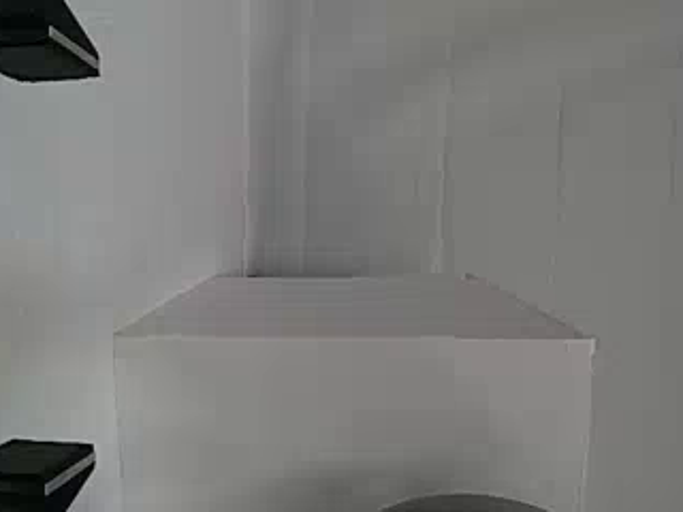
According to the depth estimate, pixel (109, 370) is 38.2 cm from the camera.
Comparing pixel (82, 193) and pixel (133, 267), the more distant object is pixel (133, 267).
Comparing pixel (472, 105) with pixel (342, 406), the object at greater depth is pixel (472, 105).
